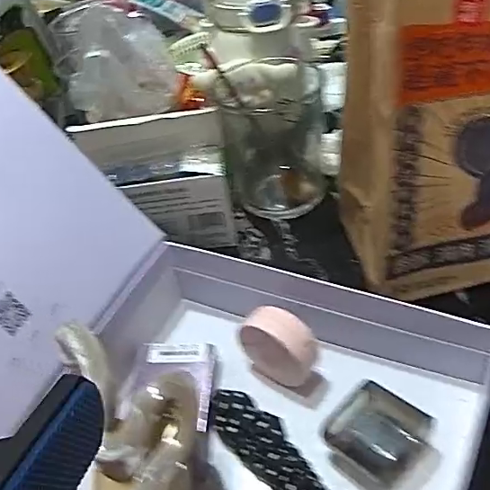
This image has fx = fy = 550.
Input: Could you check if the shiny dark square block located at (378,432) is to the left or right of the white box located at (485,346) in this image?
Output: Left
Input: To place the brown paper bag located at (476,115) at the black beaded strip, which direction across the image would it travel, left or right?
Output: Left
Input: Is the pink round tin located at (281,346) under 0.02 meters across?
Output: Nope
